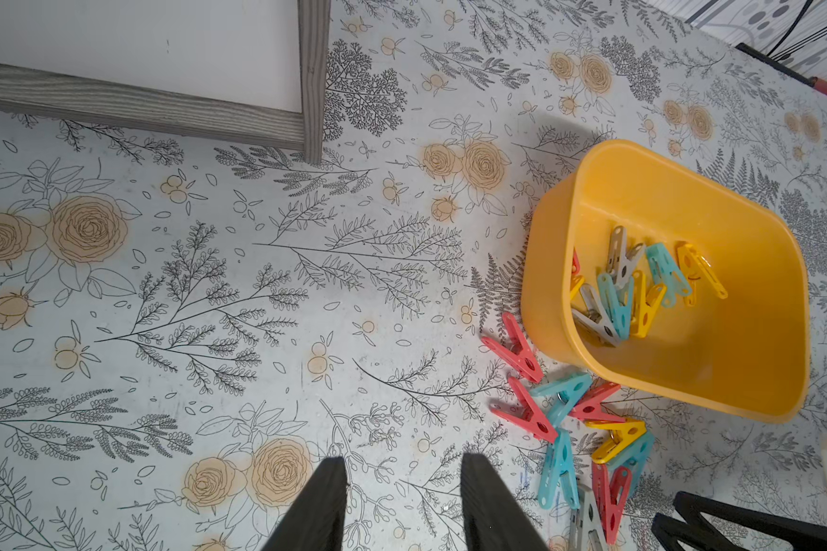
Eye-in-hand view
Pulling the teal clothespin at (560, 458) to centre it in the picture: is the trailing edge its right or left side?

right

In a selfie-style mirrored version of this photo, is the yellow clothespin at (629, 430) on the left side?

yes

